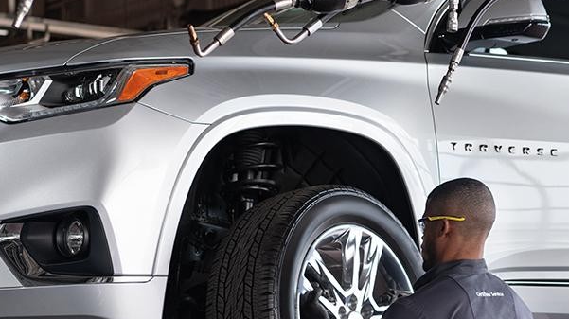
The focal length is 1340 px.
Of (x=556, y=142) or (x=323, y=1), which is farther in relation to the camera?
(x=556, y=142)

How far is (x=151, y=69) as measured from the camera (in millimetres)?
3098

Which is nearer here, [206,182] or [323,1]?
[323,1]

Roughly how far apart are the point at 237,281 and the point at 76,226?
379 millimetres

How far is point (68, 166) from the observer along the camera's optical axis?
9.80ft

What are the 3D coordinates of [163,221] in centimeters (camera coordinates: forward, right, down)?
(304, -27, 14)

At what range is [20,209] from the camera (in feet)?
9.87

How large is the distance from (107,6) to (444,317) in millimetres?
16125

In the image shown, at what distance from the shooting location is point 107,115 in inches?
119

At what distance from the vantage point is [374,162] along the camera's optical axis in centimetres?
351

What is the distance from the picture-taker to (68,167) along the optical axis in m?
2.99

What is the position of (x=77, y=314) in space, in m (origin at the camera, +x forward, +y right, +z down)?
(2.99, -0.46, 0.34)

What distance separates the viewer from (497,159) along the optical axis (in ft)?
11.7

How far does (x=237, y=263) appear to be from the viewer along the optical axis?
3.06 metres

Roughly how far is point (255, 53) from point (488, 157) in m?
0.73

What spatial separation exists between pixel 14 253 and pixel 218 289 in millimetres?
462

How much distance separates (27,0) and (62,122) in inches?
27.5

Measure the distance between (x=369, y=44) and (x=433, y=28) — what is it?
241 mm

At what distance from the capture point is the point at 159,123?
303cm

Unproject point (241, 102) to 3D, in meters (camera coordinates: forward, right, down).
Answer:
(3.16, -0.10, -0.13)
